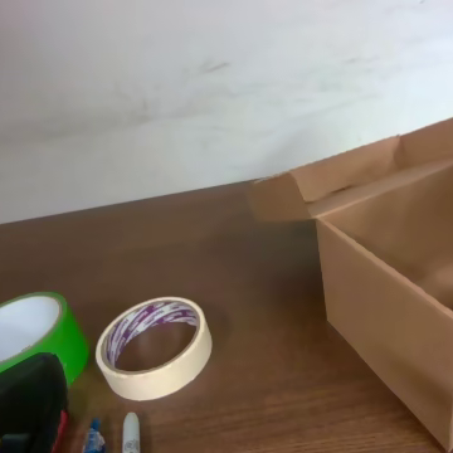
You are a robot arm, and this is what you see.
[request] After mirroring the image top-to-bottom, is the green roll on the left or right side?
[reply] left
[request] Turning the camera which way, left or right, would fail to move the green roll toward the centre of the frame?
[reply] right
